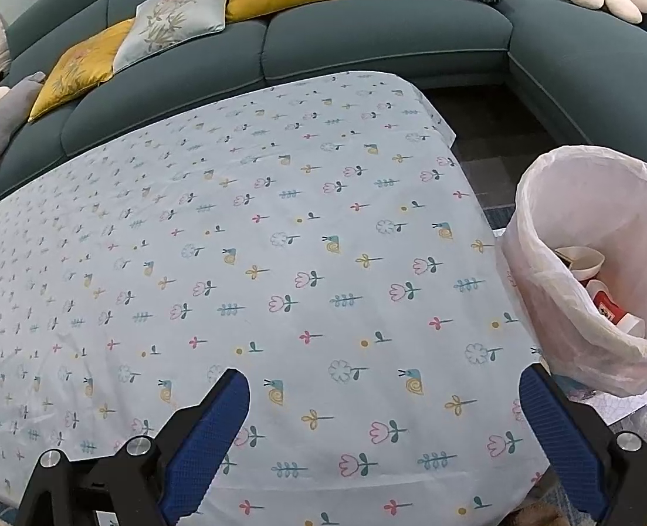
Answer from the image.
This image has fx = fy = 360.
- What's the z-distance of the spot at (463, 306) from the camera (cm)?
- Depth: 25.5cm.
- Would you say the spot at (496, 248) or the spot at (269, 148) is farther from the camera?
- The spot at (269, 148), by depth.
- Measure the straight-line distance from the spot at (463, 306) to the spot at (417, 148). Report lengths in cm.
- Estimated: 19.5cm.
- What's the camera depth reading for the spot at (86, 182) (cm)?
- Looks like 49.2cm.
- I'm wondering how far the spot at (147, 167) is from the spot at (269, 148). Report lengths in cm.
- That's roughly 19.4cm.
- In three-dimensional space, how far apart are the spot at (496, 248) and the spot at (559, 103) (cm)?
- roughly 59.8cm
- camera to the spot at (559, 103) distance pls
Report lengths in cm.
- The depth is 61.3cm.
